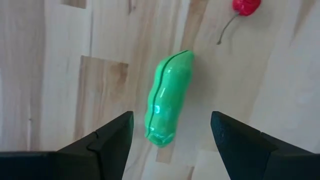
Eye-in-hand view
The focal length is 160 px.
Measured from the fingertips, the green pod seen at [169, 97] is 3cm away.
